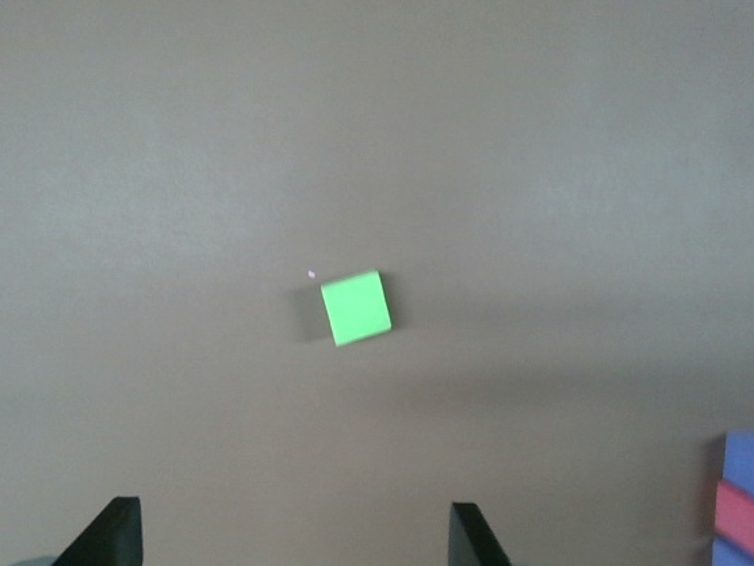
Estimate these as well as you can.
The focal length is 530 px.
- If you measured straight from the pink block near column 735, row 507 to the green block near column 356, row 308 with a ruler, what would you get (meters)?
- about 0.496m
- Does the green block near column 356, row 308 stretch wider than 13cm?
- no
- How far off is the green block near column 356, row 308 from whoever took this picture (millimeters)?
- about 527mm
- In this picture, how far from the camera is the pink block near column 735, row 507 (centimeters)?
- about 59.5cm
